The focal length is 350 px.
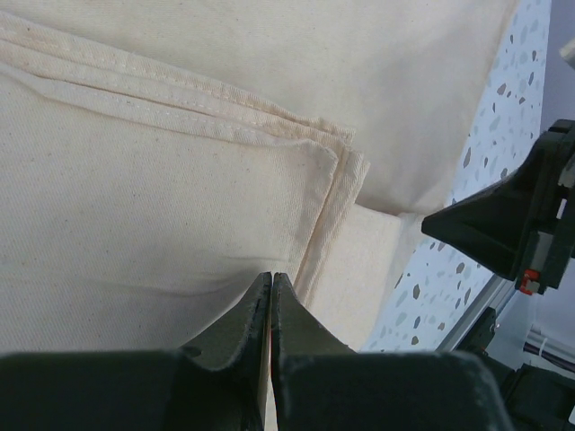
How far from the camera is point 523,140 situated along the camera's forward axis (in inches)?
18.29

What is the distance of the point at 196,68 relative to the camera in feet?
0.555

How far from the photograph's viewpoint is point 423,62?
0.914 feet

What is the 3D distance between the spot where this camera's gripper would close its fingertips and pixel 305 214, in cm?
3.0

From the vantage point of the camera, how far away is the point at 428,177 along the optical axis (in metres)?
0.324

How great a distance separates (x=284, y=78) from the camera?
203 millimetres

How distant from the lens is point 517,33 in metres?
0.373

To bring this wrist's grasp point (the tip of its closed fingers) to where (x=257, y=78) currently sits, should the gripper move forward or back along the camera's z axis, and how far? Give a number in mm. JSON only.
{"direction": "forward", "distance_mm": 44}

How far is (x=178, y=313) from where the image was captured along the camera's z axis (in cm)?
13.7

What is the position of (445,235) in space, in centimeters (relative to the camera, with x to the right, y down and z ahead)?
(12.4, 1.4, 28.4)

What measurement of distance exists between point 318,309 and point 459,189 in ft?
0.874

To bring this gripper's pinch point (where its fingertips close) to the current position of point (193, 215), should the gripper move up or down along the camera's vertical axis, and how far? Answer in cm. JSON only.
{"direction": "up", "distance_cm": 2.6}

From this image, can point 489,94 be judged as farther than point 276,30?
Yes

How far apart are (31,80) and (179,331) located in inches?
3.94

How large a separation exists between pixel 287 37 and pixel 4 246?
0.547 ft

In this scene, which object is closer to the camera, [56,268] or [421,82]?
[56,268]

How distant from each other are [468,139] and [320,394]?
0.394 metres

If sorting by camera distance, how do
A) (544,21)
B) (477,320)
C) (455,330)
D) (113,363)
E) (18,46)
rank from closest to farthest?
(113,363), (18,46), (544,21), (455,330), (477,320)

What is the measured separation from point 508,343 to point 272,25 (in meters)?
0.728

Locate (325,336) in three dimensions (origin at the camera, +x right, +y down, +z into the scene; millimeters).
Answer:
(8, 28, 82)

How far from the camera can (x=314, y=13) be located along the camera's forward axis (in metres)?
0.204

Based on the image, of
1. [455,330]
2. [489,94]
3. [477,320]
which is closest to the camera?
[489,94]

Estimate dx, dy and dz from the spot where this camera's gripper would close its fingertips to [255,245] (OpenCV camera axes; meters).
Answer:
(-0.008, -0.013, 0.002)

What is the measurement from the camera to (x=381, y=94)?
10.11 inches

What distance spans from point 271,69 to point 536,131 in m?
0.461

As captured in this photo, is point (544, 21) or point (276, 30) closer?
point (276, 30)

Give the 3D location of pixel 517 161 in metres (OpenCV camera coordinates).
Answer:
(0.303, -0.078, 0.470)
